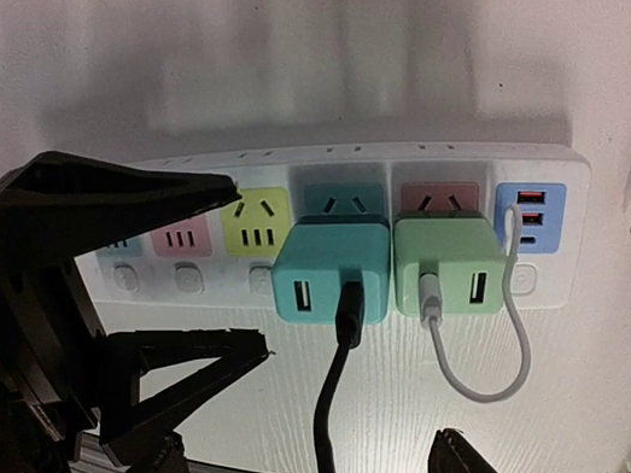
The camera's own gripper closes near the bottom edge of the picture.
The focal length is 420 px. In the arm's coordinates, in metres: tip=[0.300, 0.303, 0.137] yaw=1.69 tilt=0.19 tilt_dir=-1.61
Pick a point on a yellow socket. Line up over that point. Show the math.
Yellow socket: pixel (257, 222)
Spot straight below the gripper: (337, 322)
Error right in the image ≈ -0.043 m
Error up in the image ≈ 0.017 m
Image right, in the arm's axes = (cos(yaw), sin(yaw)) = (cos(1.69), sin(1.69)) = (-0.119, 0.993)
Image up, in the arm's axes = (-sin(yaw), cos(yaw)) = (-0.993, -0.119)
Move = error right × image right + error up × image up = -0.043 × (-0.119, 0.993) + 0.017 × (-0.993, -0.119) = (-0.012, -0.045) m
Goal = tip + move = (0.300, 0.303) + (-0.012, -0.045) = (0.288, 0.258) m
Length of the move = √((-0.012)² + (-0.045)²) = 0.047 m
Already lined up (within 0.02 m)? 0.047 ≥ 0.02, so no
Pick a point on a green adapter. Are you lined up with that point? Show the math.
Green adapter: pixel (447, 266)
Spot straight below the gripper: (337, 322)
Error right in the image ≈ 0.037 m
Error up in the image ≈ 0.023 m
Image right, in the arm's axes = (cos(yaw), sin(yaw)) = (cos(1.69), sin(1.69)) = (-0.119, 0.993)
Image up, in the arm's axes = (-sin(yaw), cos(yaw)) = (-0.993, -0.119)
Move = error right × image right + error up × image up = 0.037 × (-0.119, 0.993) + 0.023 × (-0.993, -0.119) = (-0.027, 0.034) m
Goal = tip + move = (0.300, 0.303) + (-0.027, 0.034) = (0.273, 0.337) m
Length of the move = √((-0.027)² + 0.034²) = 0.043 m
Lined up (within 0.02 m)? 0.043 ≥ 0.02, so no
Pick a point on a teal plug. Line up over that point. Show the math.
Teal plug: pixel (329, 272)
Spot straight below the gripper: (337, 322)
Error right in the image ≈ -0.003 m
Error up in the image ≈ 0.019 m
Image right, in the arm's axes = (cos(yaw), sin(yaw)) = (cos(1.69), sin(1.69)) = (-0.119, 0.993)
Image up, in the arm's axes = (-sin(yaw), cos(yaw)) = (-0.993, -0.119)
Move = error right × image right + error up × image up = -0.003 × (-0.119, 0.993) + 0.019 × (-0.993, -0.119) = (-0.019, -0.005) m
Goal = tip + move = (0.300, 0.303) + (-0.019, -0.005) = (0.281, 0.298) m
Length of the move = √((-0.019)² + (-0.005)²) = 0.01965 m
Already lined up (within 0.02 m)? 0.01965 < 0.02, so yes
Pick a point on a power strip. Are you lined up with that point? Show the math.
Power strip: pixel (329, 159)
Spot straight below the gripper: (337, 322)
Error right in the image ≈ -0.009 m
Error up in the image ≈ 0.047 m
Image right, in the arm's axes = (cos(yaw), sin(yaw)) = (cos(1.69), sin(1.69)) = (-0.119, 0.993)
Image up, in the arm's axes = (-sin(yaw), cos(yaw)) = (-0.993, -0.119)
Move = error right × image right + error up × image up = -0.009 × (-0.119, 0.993) + 0.047 × (-0.993, -0.119) = (-0.046, -0.015) m
Goal = tip + move = (0.300, 0.303) + (-0.046, -0.015) = (0.254, 0.288) m
Length of the move = √((-0.046)² + (-0.015)²) = 0.048 m
Lined up (within 0.02 m)? 0.048 ≥ 0.02, so no
